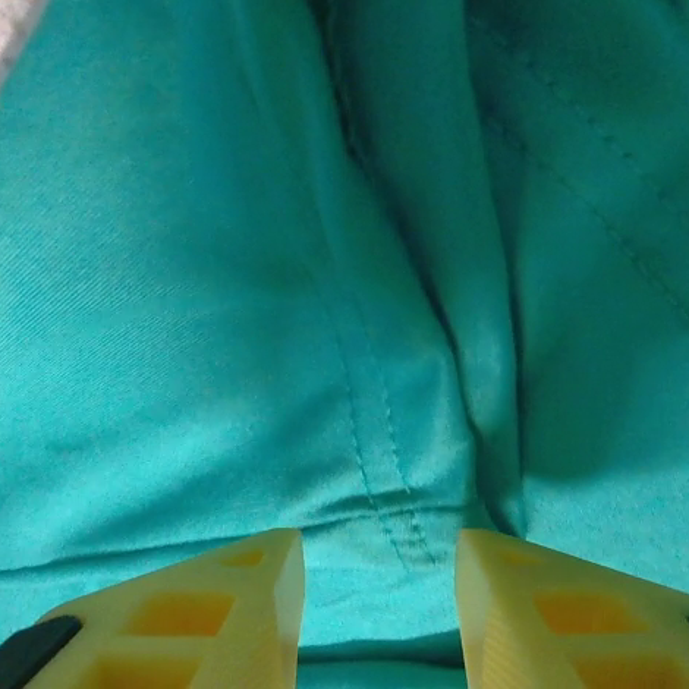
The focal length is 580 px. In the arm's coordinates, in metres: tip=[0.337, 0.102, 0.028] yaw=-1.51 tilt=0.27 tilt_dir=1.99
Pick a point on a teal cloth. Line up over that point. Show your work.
Teal cloth: pixel (378, 270)
Spot straight below the gripper: (393, 507)
Gap right in the picture: about -0.002 m
Gap up in the picture: about 0.044 m
Picture right, in the arm's axes = (cos(yaw), sin(yaw)) = (cos(-1.51), sin(-1.51)) = (0.061, -0.998)
Picture up, in the arm's axes = (-sin(yaw), cos(yaw)) = (0.998, 0.061)
Move = gap right * picture right + gap up * picture up = -0.002 * (0.061, -0.998) + 0.044 * (0.998, 0.061) = (0.044, 0.005) m
Goal = tip + move = (0.337, 0.102) + (0.044, 0.005) = (0.381, 0.107) m
Distance to move = sqrt(0.044^2 + 0.005^2) = 0.044 m
Already lined up (within 0.02 m)? 0.044 >= 0.02, so no
